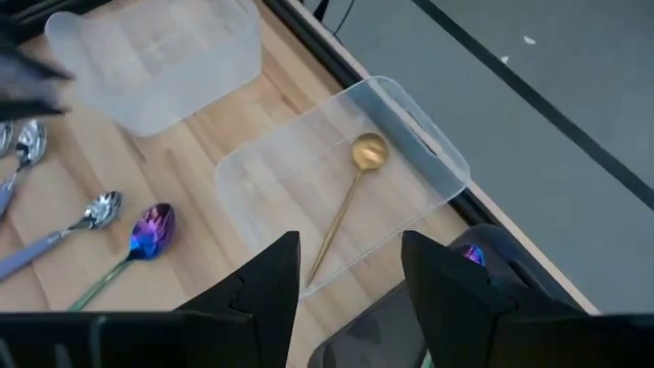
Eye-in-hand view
**Hey, quick one: is the silver spoon at [100, 211] or the pale bluish spoon handle at [21, 259] closer to the gripper's fingertips? Format: JSON**
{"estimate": "silver spoon"}

**Quick one: in the image, is the silver spoon at [100, 211] right of the gold spoon at [369, 146] or left of it? Format: JSON**
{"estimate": "left"}

**Relative to where the gold spoon at [369, 146] is in the frame, is the pale bluish spoon handle at [21, 259] up or down? Format: JSON**
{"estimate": "down"}

